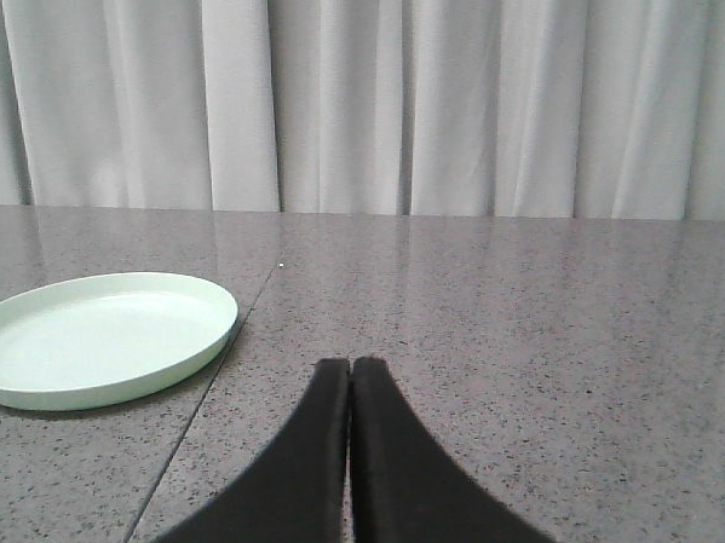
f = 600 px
Query: So how far away from us is the spot at (216,352) in this picture? Tell me briefly.
Result: Along the camera's viewing axis, the spot at (216,352) is 40.6 cm out.
Query: So how far away from us is the spot at (707,358) in this picture? Tell me briefly.
Result: Along the camera's viewing axis, the spot at (707,358) is 42.6 cm out.
Query: So how far away from us is the spot at (207,359) in this picture? Tell me briefly.
Result: Along the camera's viewing axis, the spot at (207,359) is 39.8 cm out.
Query: So how far away from us is the spot at (649,34) in this picture? Tell me briefly.
Result: Along the camera's viewing axis, the spot at (649,34) is 68.9 cm out.
Query: So how far away from us is the spot at (209,385) in this picture? Tell me briefly.
Result: Along the camera's viewing axis, the spot at (209,385) is 38.6 cm out.
Query: So how far away from us is the spot at (639,103) in this picture? Tell me briefly.
Result: Along the camera's viewing axis, the spot at (639,103) is 72.2 cm out.
Query: From where this photo was taken, how far away is the spot at (535,448)? Tell me briefly.
Result: In camera coordinates, the spot at (535,448) has a depth of 32.9 cm.
Query: Find the real distance, not the image one, between the spot at (707,358) and the spot at (639,103). Tell me briefly.
Result: The distance separating the spot at (707,358) and the spot at (639,103) is roughly 40.6 cm.
